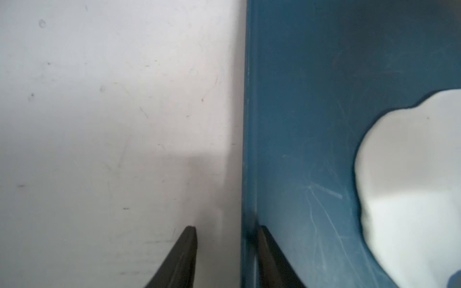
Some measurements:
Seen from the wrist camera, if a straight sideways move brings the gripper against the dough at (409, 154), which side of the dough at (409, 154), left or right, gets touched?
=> Left
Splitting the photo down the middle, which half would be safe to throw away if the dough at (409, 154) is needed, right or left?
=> Left
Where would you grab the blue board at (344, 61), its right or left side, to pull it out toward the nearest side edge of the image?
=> Right
